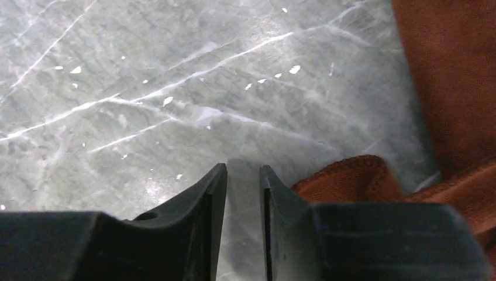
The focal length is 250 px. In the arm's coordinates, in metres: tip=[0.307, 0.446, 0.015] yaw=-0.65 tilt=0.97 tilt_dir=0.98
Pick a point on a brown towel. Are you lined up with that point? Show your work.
Brown towel: pixel (447, 26)
Spot straight below the gripper: (244, 171)
Error right in the picture ≈ 0.120 m
Error up in the picture ≈ 0.084 m
Picture right, in the arm's axes = (cos(yaw), sin(yaw)) = (cos(-0.65), sin(-0.65)) = (0.796, -0.605)
Picture up, in the arm's axes = (-sin(yaw), cos(yaw)) = (0.605, 0.796)
Move = error right × picture right + error up × picture up = 0.120 × (0.796, -0.605) + 0.084 × (0.605, 0.796) = (0.146, -0.006) m
New position = tip + move = (0.307, 0.446) + (0.146, -0.006) = (0.453, 0.440) m
Distance to move = √(0.146² + (-0.006)²) = 0.146 m
Lined up (within 0.02 m)? 0.146 ≥ 0.02, so no
